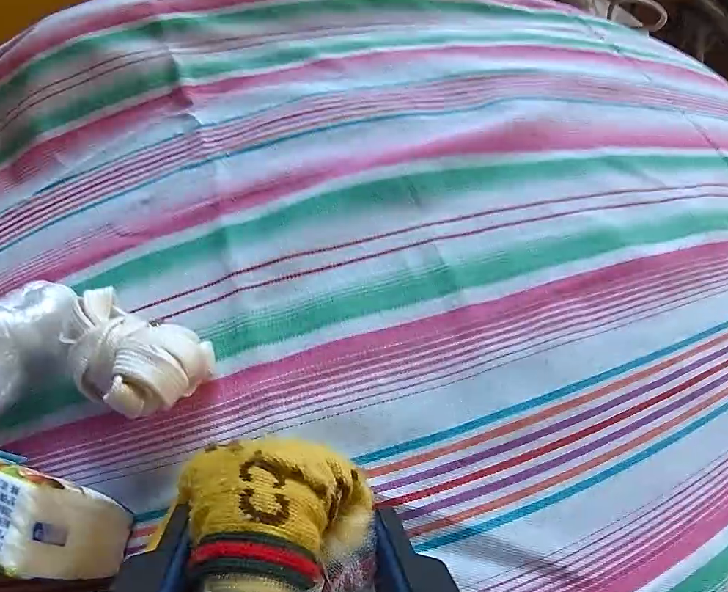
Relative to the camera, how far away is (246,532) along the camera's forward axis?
0.261 ft

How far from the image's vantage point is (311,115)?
0.704ft

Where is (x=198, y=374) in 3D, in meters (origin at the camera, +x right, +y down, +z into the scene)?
(-0.051, 0.023, 0.131)

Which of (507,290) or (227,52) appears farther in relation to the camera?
(227,52)

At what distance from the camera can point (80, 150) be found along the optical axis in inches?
8.24

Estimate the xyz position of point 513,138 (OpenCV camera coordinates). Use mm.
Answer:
(77, -82, 211)

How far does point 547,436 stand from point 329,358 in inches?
2.99

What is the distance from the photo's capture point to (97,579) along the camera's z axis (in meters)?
0.100

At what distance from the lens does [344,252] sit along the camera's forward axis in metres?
0.169

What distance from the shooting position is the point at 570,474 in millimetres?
126

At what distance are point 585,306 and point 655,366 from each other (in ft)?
0.120

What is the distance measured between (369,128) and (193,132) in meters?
0.088

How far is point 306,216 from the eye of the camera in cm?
17.8

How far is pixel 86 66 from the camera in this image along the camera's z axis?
214 mm

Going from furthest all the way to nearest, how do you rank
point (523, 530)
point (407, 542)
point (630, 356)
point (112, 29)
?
point (112, 29), point (630, 356), point (523, 530), point (407, 542)

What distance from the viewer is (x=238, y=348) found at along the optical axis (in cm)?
14.9

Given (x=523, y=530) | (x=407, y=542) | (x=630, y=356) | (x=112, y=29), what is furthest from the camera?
(x=112, y=29)

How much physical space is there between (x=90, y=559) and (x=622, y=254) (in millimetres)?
225

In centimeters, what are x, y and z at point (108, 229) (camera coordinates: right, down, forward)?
(-11.2, -3.5, 17.9)

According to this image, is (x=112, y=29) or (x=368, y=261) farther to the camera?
(x=112, y=29)

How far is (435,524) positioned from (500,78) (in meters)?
0.244

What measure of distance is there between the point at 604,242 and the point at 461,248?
0.225 feet
